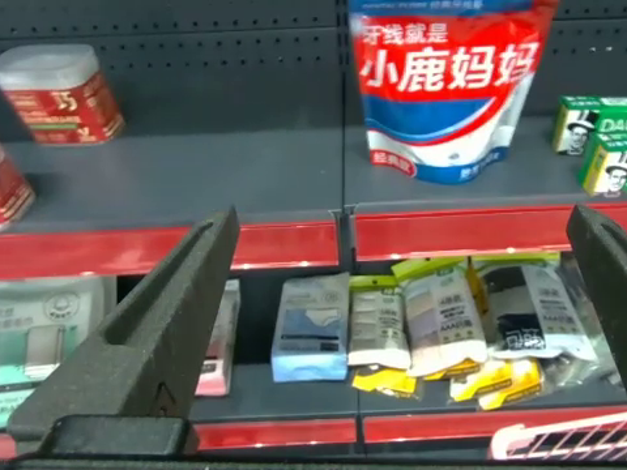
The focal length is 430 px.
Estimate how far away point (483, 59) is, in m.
0.323
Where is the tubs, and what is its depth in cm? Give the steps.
Location: (56, 92)
Opposite edges: (16, 112), (103, 76)
Span in the image = √((103 − 16)² + (112 − 76)²) = 94 px
Physical span ≈ 8.9 cm
Distance from the camera = focal length × physical span / span in the image = 430 × 8.9 / 94 = 40.7 cm
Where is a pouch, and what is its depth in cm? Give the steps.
Location: (442, 85)
Opposite edges: (359, 92), (528, 92)
Span in the image = 528 − 359 = 169 px
Physical span ≈ 13.9 cm
Distance from the camera = focal length × physical span / span in the image = 430 × 13.9 / 169 = 35.4 cm
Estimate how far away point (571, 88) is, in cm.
52.6
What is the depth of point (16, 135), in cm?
48.4
